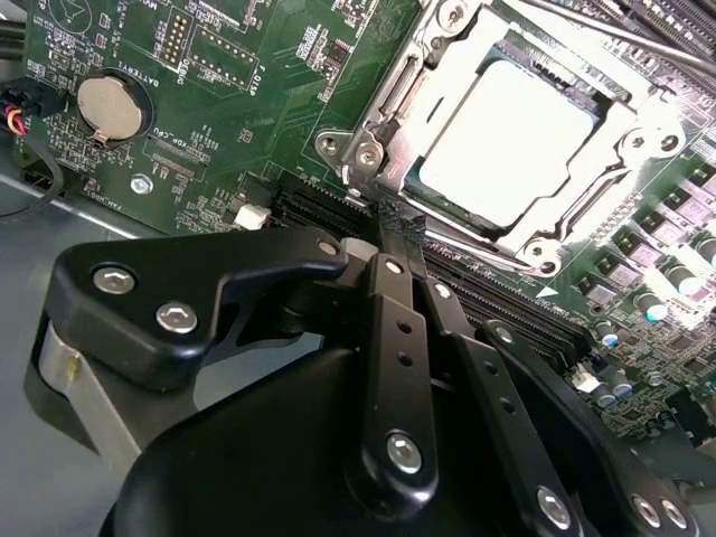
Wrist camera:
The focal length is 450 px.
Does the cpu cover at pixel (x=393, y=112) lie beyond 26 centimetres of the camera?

no

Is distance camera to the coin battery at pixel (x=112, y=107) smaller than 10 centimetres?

no

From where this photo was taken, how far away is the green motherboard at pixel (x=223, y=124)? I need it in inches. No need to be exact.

6

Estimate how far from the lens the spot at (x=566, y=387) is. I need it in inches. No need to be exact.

4

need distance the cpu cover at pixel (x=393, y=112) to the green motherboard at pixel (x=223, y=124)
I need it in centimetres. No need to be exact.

6

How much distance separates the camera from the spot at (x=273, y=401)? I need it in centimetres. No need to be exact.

7

